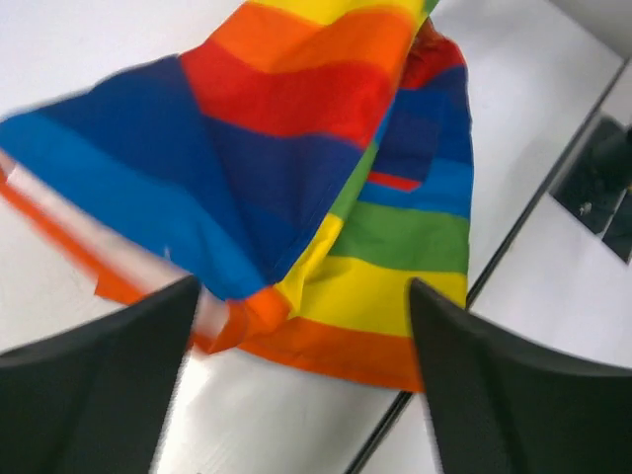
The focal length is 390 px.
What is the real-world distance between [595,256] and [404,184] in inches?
9.98

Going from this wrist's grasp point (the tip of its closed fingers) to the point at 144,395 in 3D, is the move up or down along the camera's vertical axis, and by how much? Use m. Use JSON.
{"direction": "down", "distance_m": 0.026}

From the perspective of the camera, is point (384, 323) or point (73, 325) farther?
point (384, 323)

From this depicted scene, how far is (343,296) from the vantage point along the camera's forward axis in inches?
14.32

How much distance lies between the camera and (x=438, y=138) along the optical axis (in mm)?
435

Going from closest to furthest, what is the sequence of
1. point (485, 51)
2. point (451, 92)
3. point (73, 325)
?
point (73, 325)
point (451, 92)
point (485, 51)

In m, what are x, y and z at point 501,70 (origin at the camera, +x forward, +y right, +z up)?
(0.547, 0.264, 0.242)

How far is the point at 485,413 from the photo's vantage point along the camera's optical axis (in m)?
0.081

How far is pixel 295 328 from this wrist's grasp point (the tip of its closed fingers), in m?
0.205

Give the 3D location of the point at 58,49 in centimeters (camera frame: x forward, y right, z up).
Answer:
(39.5, -26.5, 19.7)

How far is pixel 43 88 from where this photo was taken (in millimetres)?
376

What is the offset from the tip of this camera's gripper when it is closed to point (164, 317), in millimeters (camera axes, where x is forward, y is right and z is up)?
(-32, -40, -7)

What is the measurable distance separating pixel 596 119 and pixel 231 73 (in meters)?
0.519

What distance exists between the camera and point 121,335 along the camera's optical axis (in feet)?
0.303

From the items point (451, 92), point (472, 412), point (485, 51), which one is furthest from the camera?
point (485, 51)

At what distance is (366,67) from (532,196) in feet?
0.989

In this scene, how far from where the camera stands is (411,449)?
0.330m

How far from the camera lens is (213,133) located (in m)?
0.332

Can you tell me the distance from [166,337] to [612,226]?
55.4 centimetres

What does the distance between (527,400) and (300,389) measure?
289 mm

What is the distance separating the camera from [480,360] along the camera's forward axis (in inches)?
3.28

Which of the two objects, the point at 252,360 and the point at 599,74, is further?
the point at 599,74

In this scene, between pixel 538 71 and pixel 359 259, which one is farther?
pixel 538 71

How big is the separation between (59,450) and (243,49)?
0.371m

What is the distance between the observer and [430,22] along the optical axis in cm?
48.4

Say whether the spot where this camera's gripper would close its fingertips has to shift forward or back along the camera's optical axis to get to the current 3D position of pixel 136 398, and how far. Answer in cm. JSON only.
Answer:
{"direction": "back", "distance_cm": 4.9}

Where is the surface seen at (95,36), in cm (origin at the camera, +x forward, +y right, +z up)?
(41.2, -23.7, 22.0)
